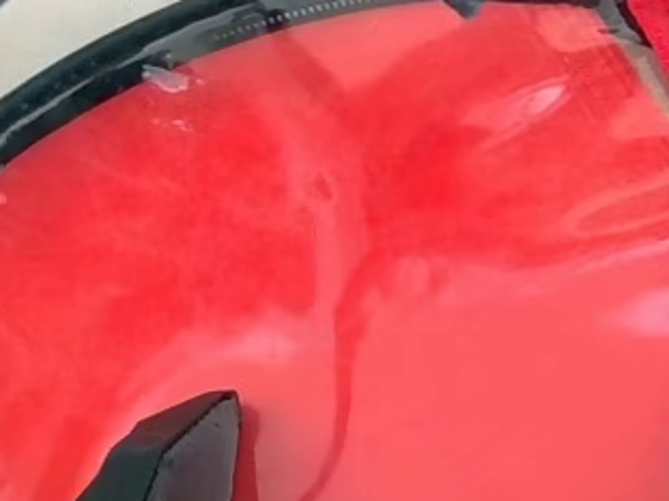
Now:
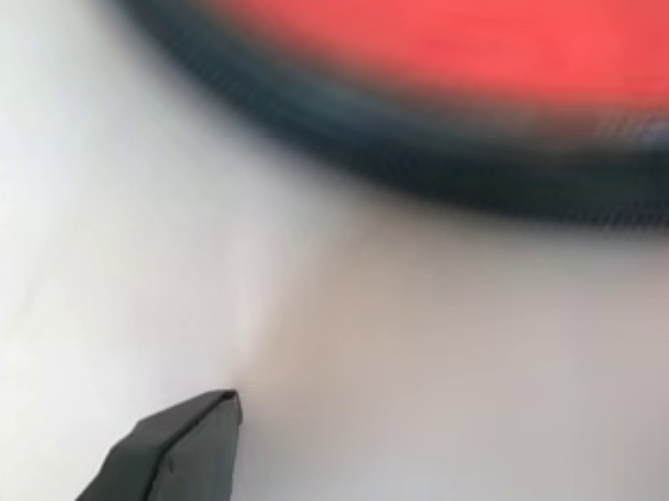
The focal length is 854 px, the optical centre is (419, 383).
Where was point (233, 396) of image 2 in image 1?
on the gripper
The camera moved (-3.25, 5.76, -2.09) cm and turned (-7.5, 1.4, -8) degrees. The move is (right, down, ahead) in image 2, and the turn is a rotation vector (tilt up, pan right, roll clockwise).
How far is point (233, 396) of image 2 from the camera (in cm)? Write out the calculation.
In image 1: it moves with the camera, so can't triangulate
Depth ~ 12.6 cm
